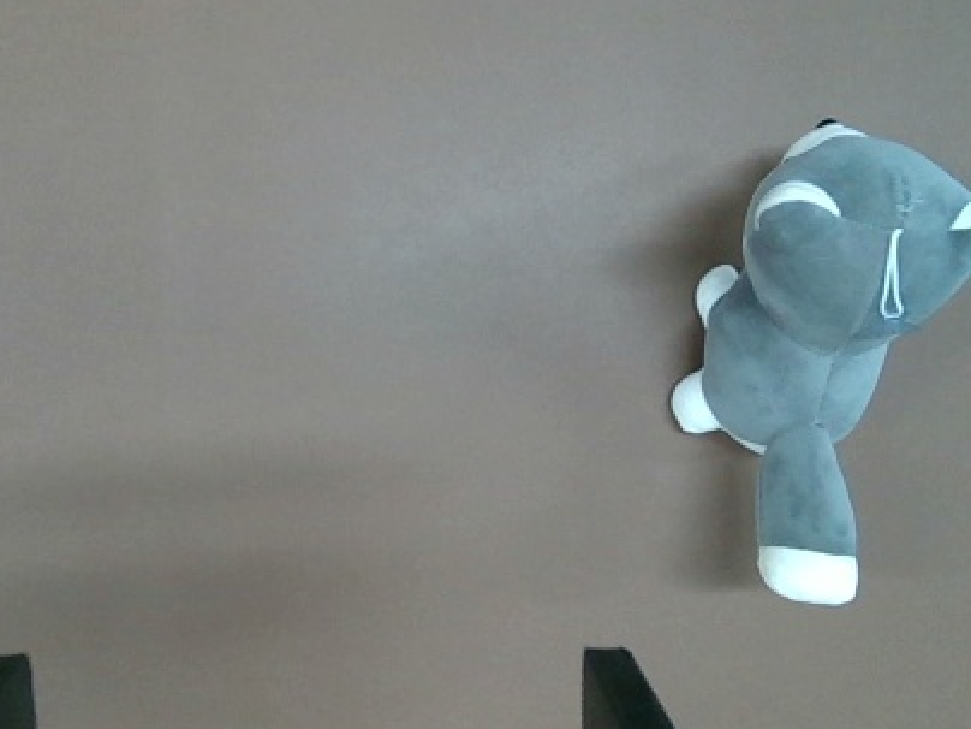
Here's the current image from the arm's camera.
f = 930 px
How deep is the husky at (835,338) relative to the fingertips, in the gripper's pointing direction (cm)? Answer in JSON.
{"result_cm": 34.4}
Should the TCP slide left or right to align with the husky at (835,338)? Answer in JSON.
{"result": "right"}
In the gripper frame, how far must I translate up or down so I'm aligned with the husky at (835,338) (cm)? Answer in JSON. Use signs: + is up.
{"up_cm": 1.5}
